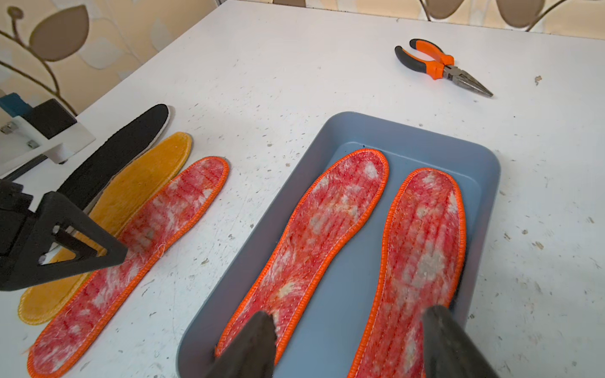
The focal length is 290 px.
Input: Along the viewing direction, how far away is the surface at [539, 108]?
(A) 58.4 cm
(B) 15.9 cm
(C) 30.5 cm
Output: C
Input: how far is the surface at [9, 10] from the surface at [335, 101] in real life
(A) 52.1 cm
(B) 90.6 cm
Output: A
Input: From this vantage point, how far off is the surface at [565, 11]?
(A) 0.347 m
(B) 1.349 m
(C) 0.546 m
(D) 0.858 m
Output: A
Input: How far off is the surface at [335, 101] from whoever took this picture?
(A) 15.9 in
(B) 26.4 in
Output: A
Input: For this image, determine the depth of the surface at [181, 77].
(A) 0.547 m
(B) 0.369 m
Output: A
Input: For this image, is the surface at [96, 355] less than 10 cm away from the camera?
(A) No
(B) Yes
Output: A
